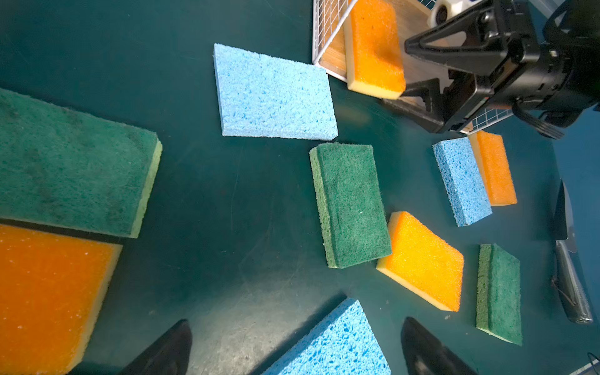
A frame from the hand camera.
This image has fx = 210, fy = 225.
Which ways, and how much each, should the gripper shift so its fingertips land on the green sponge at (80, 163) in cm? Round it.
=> 13 to the left, 5 up, 6 forward
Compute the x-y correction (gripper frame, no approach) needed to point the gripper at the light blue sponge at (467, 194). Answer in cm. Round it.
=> 25 to the right, 4 down
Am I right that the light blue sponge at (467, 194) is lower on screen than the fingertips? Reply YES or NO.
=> NO
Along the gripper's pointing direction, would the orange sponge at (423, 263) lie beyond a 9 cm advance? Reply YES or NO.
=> YES
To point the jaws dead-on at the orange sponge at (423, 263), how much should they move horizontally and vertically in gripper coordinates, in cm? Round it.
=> 14 to the right, 8 down
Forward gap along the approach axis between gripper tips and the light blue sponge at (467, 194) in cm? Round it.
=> 21
